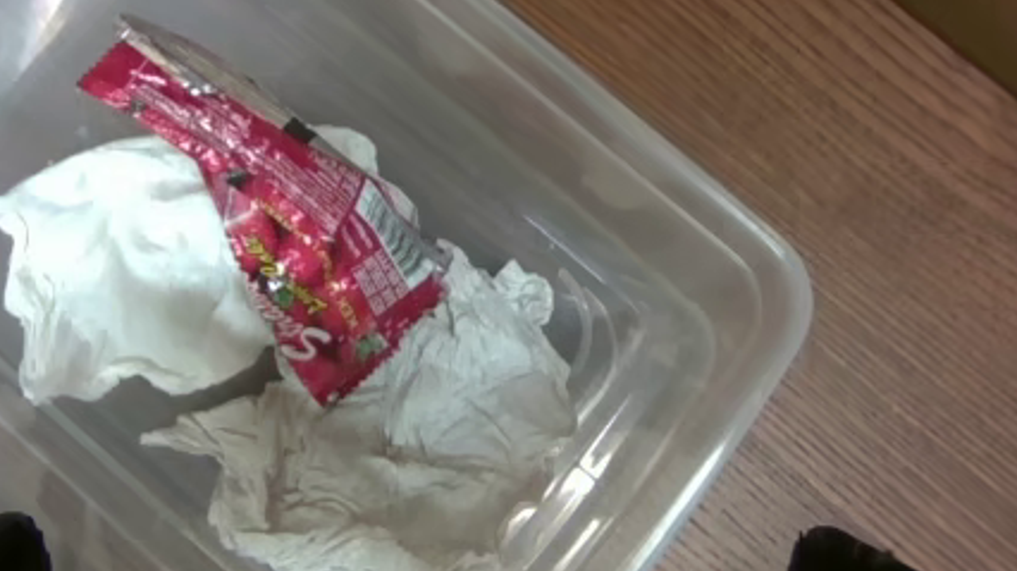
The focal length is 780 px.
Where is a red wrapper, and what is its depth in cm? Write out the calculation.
Location: (335, 259)
Endpoints: (152, 30), (393, 351)
Apparent span = sqrt((393 - 152)^2 + (351 - 30)^2) = 401 px
Physical span: about 12.8 cm
Distance = focal length * physical span / apparent span = 780 * 12.8 / 401 = 24.9 cm
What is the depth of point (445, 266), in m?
0.26
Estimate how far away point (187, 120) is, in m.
0.24
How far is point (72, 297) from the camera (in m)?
0.27
